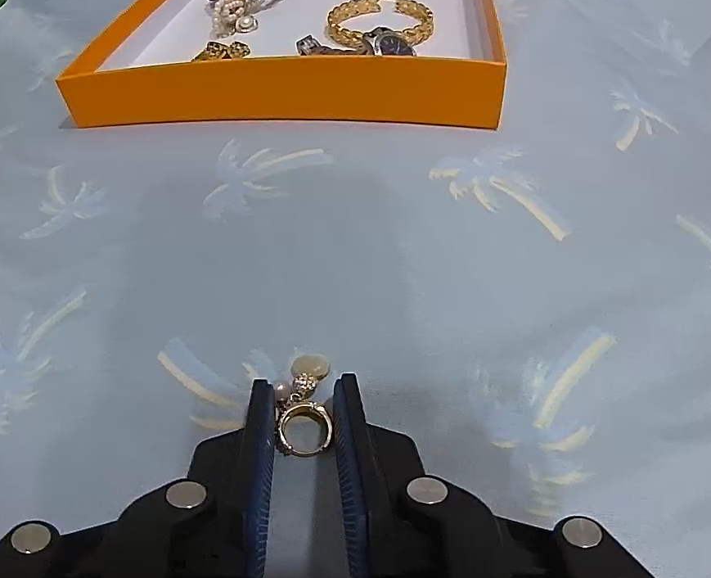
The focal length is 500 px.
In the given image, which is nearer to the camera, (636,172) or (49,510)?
(49,510)

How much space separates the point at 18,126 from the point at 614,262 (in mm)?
301

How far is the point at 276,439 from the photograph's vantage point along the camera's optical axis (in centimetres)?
12.1

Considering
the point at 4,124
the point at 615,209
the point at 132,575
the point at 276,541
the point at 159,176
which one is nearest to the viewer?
the point at 132,575

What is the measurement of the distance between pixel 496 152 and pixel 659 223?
0.226ft

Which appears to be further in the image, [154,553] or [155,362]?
[155,362]

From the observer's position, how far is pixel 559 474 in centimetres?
11.3

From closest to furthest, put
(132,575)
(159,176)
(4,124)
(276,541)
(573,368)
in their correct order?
(132,575) < (276,541) < (573,368) < (159,176) < (4,124)

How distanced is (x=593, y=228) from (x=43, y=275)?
0.198m

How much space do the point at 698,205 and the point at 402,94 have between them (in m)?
0.126

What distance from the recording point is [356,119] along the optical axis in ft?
0.662

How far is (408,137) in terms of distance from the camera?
0.196 m

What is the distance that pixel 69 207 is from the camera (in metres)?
0.184

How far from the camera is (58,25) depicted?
31.0 cm

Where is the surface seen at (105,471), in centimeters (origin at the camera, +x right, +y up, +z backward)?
(-6.6, -5.0, -11.8)

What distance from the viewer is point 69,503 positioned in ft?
0.366

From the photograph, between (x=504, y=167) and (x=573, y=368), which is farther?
(x=504, y=167)

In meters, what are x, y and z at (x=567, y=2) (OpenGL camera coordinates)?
(0.139, 0.177, -0.264)

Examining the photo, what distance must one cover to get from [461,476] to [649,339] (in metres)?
0.071

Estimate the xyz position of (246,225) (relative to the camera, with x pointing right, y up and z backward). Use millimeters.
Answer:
(-37, 22, -170)

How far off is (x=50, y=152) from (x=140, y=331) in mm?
134

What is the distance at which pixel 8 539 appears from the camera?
5.8cm

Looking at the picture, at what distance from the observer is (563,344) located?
135mm
